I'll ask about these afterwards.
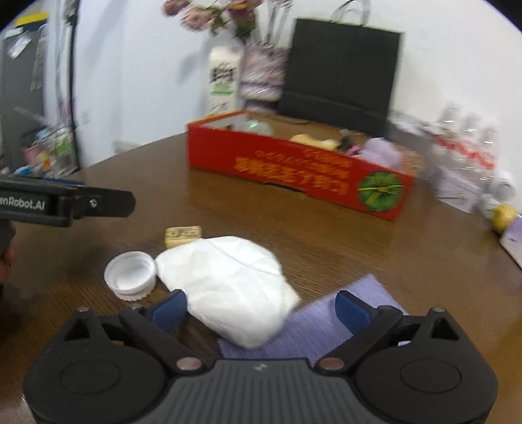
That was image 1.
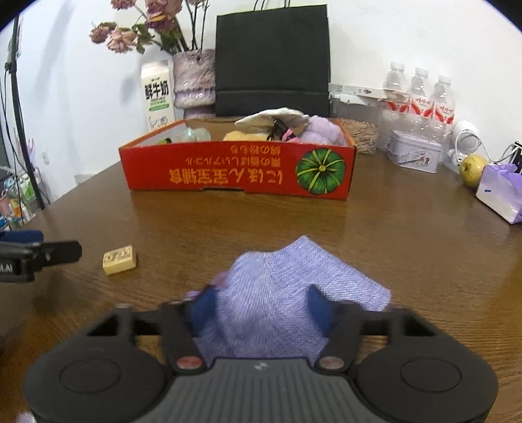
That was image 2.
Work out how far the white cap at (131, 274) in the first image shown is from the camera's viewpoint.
The estimated depth of the white cap at (131, 274) in the first image shown from the camera is 16 centimeters.
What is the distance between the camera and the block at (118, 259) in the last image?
The distance between the camera and the block at (118, 259) in the last image comes out to 19 centimeters.
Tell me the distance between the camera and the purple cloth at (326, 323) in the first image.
From where the picture was taken, the purple cloth at (326, 323) in the first image is about 16 centimeters away.
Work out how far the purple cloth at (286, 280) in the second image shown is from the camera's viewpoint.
Looking through the camera, the purple cloth at (286, 280) in the second image shown is about 15 centimeters away.
